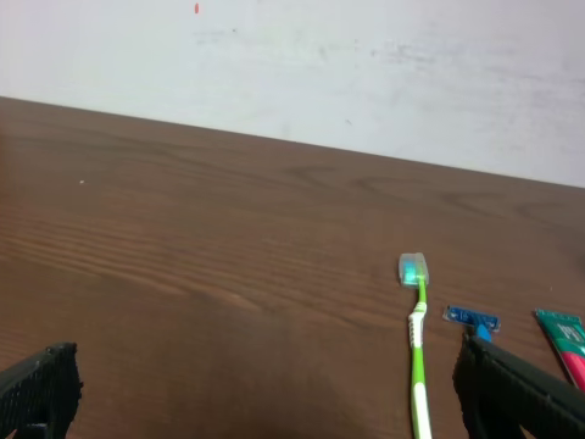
### How far would I have to move to get from the surface at (531,359) to the surface at (260,60) in a straight line?
18.5 in.

### What's the distance to the surface at (63,156) from the camera position?
19.1 in.

### In this picture, how far from the camera is the surface at (329,328)?
12.3 in.

### Depth reading at the surface at (368,414)?
10.2 in.

### Which is the far one, the surface at (260,60) or the surface at (531,359)?
The surface at (260,60).

### Depth reading at the surface at (174,249)?
14.4 in.

